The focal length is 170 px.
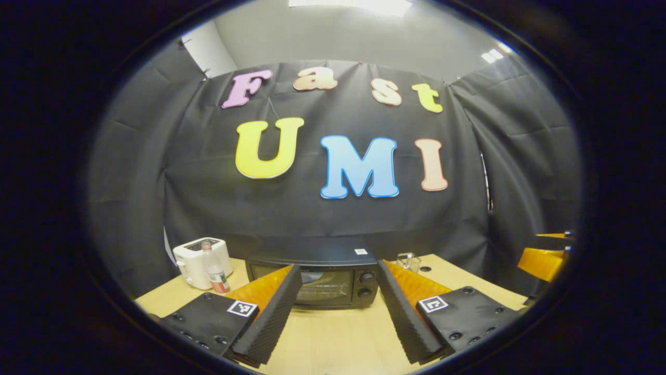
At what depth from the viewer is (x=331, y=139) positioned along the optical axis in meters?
0.764

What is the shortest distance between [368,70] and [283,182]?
1.010 metres

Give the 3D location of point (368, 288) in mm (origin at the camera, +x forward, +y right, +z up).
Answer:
(375, 96, -300)

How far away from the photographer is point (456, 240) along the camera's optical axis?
76.0 centimetres

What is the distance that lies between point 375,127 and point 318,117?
12.01 inches

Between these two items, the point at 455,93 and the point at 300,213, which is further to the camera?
the point at 455,93

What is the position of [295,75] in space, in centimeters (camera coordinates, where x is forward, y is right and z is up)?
(79.3, -23.7, 82.9)

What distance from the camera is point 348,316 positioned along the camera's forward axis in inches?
13.69

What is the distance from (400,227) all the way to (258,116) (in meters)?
0.983

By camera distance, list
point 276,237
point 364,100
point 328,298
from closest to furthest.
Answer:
1. point 328,298
2. point 276,237
3. point 364,100

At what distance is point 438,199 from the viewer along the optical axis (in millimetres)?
773

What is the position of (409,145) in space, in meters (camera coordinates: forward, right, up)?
(0.801, 0.413, 0.280)

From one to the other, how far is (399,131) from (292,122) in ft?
1.873

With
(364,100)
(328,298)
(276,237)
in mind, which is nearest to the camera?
(328,298)

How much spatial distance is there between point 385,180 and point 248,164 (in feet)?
2.169

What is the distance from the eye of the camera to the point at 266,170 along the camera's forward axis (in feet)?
2.349

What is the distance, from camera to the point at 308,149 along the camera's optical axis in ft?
2.468

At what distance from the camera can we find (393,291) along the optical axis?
0.292 ft

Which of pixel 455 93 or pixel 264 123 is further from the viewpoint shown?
pixel 455 93

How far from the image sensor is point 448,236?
29.86 inches

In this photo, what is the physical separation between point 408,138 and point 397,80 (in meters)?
0.548

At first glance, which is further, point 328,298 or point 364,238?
point 364,238

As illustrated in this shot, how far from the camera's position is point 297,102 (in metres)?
0.772
